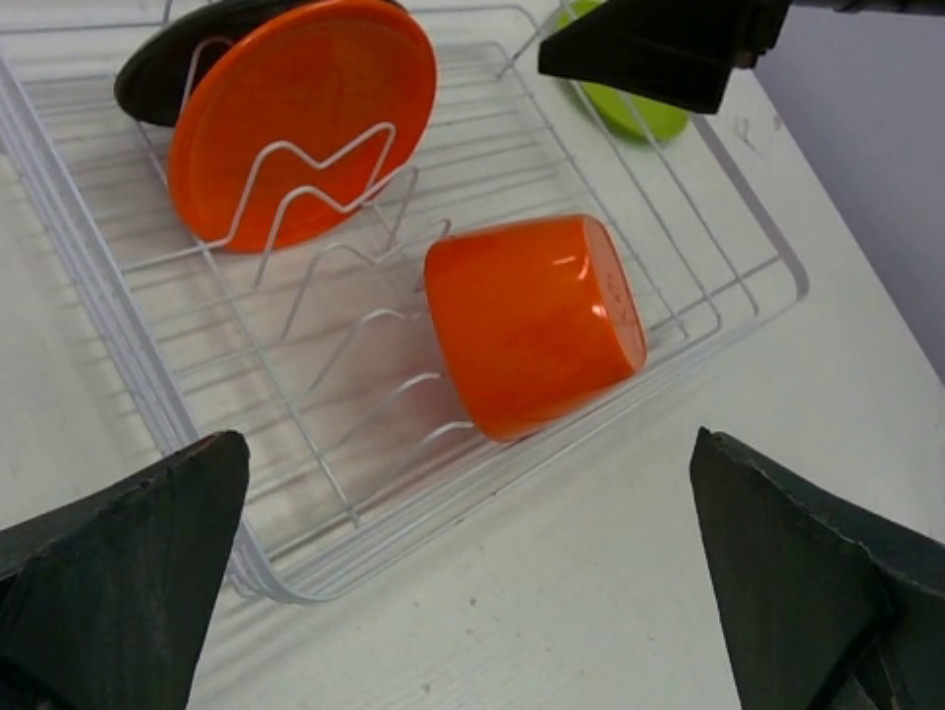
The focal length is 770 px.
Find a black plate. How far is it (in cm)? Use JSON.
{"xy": [151, 75], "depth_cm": 34.2}
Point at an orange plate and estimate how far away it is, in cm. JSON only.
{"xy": [336, 69], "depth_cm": 35.8}
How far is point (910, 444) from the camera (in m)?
0.71
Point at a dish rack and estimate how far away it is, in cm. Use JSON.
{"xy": [300, 348], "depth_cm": 41.4}
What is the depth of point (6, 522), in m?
0.31
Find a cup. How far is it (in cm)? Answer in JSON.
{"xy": [532, 301], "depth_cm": 34.4}
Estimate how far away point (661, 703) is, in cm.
44.4
